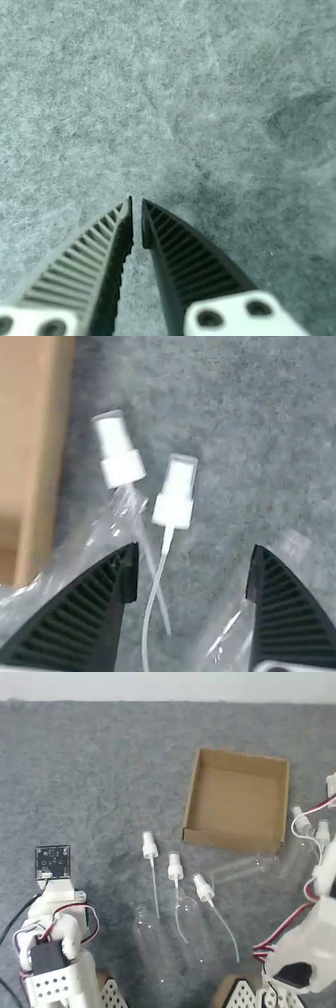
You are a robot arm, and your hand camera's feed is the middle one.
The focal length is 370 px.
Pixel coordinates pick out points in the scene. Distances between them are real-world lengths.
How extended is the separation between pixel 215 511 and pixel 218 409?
0.218ft

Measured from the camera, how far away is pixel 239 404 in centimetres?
23.7

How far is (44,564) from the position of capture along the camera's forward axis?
9.17 inches

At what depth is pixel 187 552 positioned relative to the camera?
9.75 inches

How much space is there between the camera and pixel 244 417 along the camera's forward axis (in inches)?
9.38

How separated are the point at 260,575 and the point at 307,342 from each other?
7.21 inches

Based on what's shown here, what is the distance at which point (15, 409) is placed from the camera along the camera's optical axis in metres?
0.235

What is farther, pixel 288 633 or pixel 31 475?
pixel 31 475

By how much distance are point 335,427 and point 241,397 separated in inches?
2.60

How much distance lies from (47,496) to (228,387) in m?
0.131

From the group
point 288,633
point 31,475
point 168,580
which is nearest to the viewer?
point 288,633

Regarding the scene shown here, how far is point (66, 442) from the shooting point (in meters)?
0.236

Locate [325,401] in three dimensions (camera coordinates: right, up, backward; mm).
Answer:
(103, 67, -239)

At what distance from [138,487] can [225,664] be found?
0.138 meters

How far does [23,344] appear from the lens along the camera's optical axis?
228mm

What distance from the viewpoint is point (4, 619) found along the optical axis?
249mm

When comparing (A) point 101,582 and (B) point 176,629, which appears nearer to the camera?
(A) point 101,582

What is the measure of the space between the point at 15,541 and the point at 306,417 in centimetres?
20.7

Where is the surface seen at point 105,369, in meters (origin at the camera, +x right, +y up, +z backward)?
(-0.039, 0.084, -0.232)

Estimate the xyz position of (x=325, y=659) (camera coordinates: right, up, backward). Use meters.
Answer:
(0.035, -0.034, -0.082)

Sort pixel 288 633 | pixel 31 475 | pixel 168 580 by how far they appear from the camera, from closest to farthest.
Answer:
pixel 288 633 < pixel 31 475 < pixel 168 580

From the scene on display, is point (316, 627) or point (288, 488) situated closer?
point (316, 627)

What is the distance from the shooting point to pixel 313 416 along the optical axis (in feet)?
0.787
